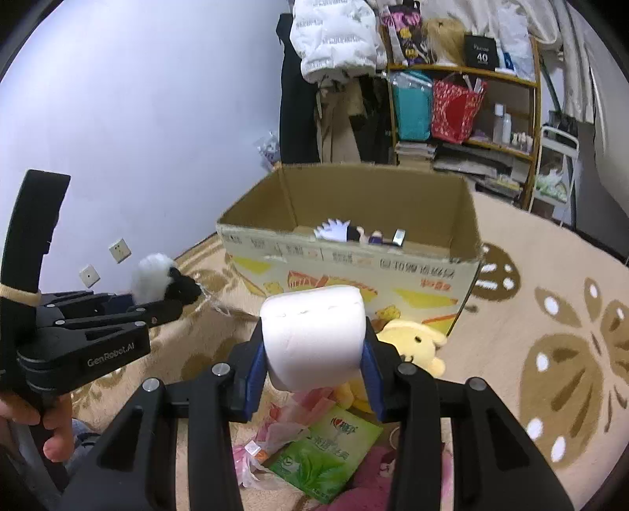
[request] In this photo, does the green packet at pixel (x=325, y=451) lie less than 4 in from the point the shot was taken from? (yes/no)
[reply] No
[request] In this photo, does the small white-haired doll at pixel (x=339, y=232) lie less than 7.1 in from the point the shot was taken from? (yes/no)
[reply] No
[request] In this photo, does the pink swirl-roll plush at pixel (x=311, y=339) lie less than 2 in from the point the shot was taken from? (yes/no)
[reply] No
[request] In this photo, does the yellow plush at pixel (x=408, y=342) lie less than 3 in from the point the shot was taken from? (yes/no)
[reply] No
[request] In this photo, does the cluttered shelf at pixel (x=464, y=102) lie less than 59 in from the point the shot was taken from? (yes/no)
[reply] Yes
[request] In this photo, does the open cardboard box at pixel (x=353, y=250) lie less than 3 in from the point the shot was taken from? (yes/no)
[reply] No
